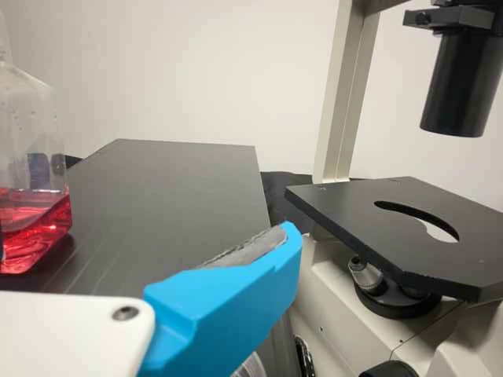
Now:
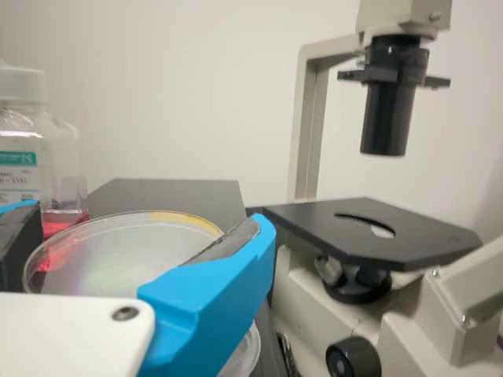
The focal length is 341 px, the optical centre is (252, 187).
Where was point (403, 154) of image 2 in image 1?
[481, 132]
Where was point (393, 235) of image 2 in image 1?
[457, 239]
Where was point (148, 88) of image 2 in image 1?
[159, 36]
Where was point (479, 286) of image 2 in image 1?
out of view
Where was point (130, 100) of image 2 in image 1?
[139, 49]
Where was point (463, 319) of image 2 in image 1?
out of view
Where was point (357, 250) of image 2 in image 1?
[413, 263]
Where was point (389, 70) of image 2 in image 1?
[483, 11]
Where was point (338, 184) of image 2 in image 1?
[364, 154]
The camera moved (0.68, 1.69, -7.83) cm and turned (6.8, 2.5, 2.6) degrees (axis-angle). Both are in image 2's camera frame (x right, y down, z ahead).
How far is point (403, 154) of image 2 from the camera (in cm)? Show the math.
Match in image 1: (481, 132)
Lens distortion: small
With the camera's turn undone = (481, 132) rotated by (-6.8, -2.5, -2.6) degrees = (455, 164)
Parallax in x = 455 - 403 = 52 px
Pixels from centre = 455 - 252 = 203 px
Depth = (focal length · move right - pixels from centre · move ahead) / parallax = (341 · 0.68 - 203 · (-7.83)) / 52 = (231.88 - (-1589.49)) / 52 = 1821.37 / 52 = 35.0 cm
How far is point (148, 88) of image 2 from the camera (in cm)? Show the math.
Match in image 1: (159, 36)
Lens distortion: small
With the camera's turn undone = (159, 36) rotated by (-6.8, -2.5, -2.6) degrees = (142, 85)
Parallax in x = 142 - 148 = -6 px, too small to triangulate
Estimated depth ≈ 103.0 cm
